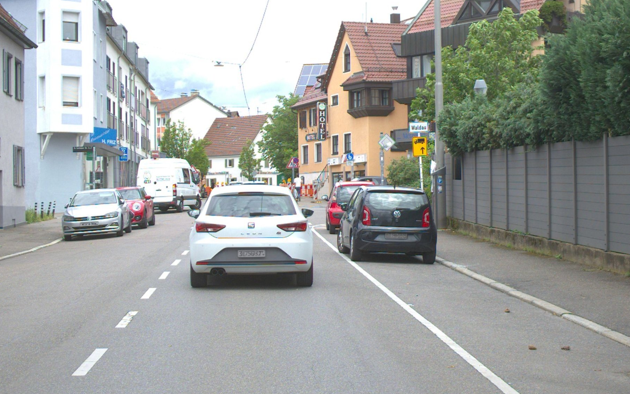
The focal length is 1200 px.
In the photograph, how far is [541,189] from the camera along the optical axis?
24.2 m

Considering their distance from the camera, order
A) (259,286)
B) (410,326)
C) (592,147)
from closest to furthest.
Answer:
(410,326)
(259,286)
(592,147)

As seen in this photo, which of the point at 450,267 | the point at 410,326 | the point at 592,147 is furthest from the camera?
the point at 450,267

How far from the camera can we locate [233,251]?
15766mm

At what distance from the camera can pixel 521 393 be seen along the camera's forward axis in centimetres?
883

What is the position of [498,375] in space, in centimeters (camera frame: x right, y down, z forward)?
(149, 143, 970)

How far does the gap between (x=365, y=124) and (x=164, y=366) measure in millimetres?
68396

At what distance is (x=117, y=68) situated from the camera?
69.3 metres

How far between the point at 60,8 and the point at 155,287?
4172cm

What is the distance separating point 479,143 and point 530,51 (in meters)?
10.5

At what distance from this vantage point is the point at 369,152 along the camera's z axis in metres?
77.2

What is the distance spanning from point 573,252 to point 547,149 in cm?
274

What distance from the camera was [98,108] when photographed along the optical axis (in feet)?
189

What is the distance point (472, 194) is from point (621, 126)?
13057mm

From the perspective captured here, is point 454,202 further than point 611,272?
Yes

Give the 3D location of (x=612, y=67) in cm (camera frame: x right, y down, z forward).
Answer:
(445, -191, 1794)

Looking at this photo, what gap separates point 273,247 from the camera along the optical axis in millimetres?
15790

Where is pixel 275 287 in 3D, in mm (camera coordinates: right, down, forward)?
(-567, 1284, 17018)

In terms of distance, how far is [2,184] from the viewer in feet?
126

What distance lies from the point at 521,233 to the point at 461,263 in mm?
3763

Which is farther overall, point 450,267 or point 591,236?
point 450,267

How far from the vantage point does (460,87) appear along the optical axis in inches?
1536

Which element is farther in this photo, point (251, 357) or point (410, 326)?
point (410, 326)
